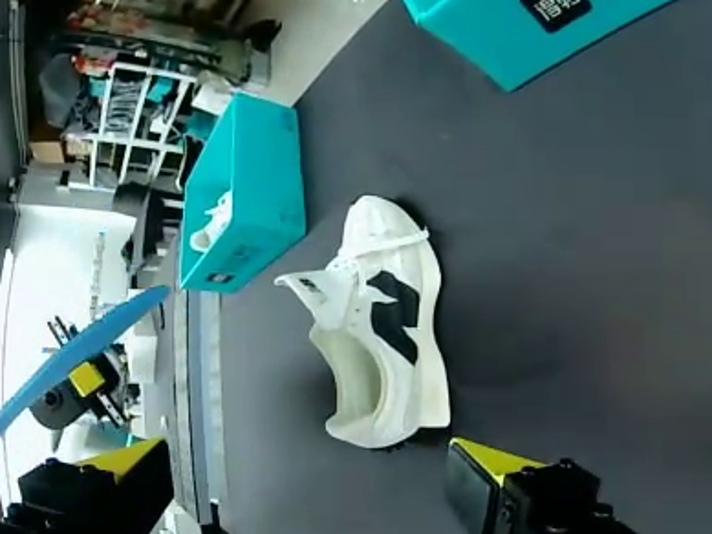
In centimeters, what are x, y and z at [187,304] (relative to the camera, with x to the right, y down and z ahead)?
(-64.9, 13.8, 138.3)

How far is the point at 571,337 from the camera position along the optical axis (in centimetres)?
28.6

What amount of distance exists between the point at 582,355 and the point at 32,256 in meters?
5.55

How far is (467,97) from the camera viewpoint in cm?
40.6

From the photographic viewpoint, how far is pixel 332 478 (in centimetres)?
51.2

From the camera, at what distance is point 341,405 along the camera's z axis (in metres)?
0.38

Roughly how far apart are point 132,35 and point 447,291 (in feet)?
11.10

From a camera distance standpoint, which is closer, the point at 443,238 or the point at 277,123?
the point at 443,238

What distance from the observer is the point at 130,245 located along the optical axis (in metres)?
4.21

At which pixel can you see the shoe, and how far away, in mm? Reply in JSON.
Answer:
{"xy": [399, 335], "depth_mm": 376}

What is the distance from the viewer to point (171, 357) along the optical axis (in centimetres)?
152.5

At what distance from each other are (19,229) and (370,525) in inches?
220.90

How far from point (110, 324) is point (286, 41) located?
3.46 metres

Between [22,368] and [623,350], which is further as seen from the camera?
[22,368]

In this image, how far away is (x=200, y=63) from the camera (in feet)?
9.18

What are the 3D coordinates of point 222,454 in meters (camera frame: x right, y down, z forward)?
(-0.355, 0.506, 0.907)

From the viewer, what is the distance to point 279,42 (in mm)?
3127
